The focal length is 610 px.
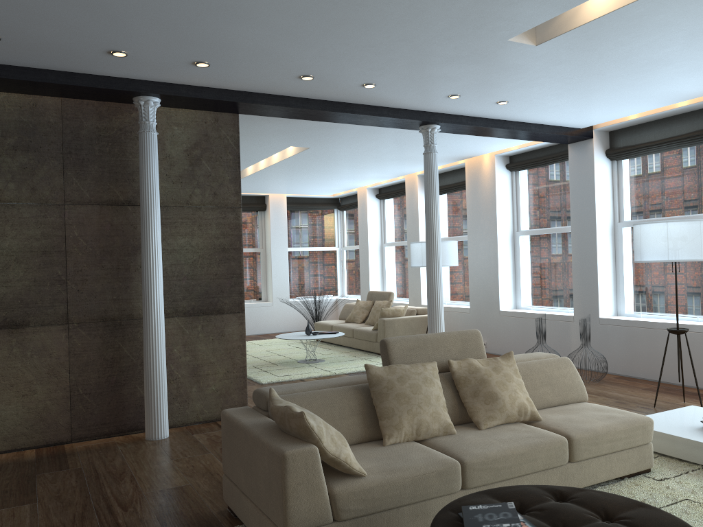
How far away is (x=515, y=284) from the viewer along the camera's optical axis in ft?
30.3

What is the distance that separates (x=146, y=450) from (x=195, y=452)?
1.39 feet

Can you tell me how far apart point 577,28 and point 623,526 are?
323 cm

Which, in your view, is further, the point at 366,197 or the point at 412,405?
the point at 366,197

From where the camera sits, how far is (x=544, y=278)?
874cm

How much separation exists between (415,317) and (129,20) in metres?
6.57

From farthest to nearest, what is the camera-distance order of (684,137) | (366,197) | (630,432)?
(366,197), (684,137), (630,432)

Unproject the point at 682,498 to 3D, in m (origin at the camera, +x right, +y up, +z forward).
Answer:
(1.90, -1.35, 3.49)

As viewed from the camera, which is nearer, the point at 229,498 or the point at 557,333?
the point at 229,498

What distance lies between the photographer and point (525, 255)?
905 centimetres

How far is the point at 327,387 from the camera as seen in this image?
3674 millimetres

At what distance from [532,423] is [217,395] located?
9.91 ft

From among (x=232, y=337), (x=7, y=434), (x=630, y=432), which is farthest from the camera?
(x=232, y=337)

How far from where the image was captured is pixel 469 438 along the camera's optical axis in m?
3.53

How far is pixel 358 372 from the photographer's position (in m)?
8.00

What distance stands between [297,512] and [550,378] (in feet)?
7.50

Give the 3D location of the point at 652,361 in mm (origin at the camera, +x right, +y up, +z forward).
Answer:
(3405, -1114, 6886)

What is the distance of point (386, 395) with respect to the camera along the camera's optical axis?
3.55 metres

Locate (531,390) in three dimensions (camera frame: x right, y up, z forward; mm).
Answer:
(1230, -868, 4171)

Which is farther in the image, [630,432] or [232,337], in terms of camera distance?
[232,337]

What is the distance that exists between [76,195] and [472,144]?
5110mm

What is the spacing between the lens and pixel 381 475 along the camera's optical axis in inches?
119

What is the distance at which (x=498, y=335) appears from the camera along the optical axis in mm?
9138
